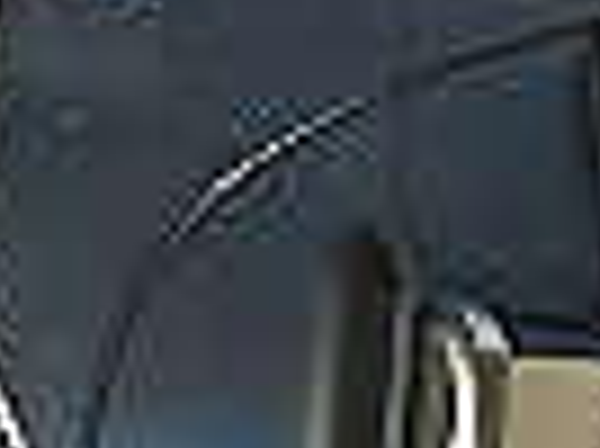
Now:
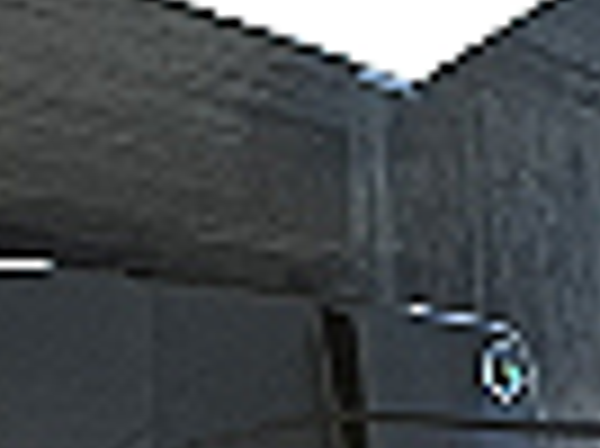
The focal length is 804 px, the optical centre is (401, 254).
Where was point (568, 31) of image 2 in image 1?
out of view
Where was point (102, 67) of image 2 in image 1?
out of view
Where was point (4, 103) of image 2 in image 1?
out of view
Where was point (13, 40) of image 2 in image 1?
out of view
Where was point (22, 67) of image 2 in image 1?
out of view
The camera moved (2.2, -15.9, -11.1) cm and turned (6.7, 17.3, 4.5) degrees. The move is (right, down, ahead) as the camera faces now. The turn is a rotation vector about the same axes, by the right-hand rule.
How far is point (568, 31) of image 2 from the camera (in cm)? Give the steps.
In image 1: out of view, so can't triangulate
Estimated depth ≈ 156.6 cm
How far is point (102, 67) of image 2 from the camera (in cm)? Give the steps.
In image 1: out of view, so can't triangulate
Estimated depth ≈ 92.5 cm
